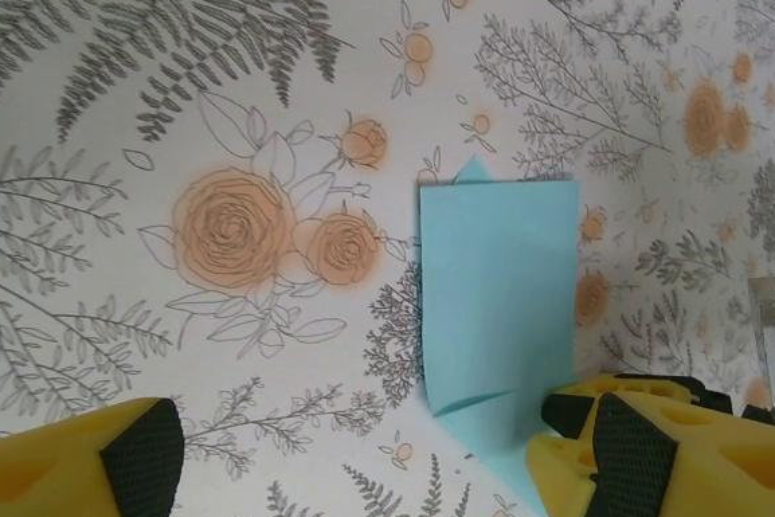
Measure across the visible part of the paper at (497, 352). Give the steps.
Actual size ≈ 13.5 cm
Edge pixels: (496, 471), (499, 182)
Apparent size = √((499 - 496)² + (471 - 182)²) = 289 px
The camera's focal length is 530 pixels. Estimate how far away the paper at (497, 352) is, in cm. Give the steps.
Depth = focal length · actual size / apparent size = 530 · 13.5 / 289 = 24.8 cm
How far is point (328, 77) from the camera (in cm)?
18.4
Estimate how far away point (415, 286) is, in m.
0.211
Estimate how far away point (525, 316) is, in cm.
24.6
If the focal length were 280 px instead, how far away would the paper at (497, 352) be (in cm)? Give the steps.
Depth = focal length · actual size / apparent size = 280 · 13.5 / 289 = 13.1 cm
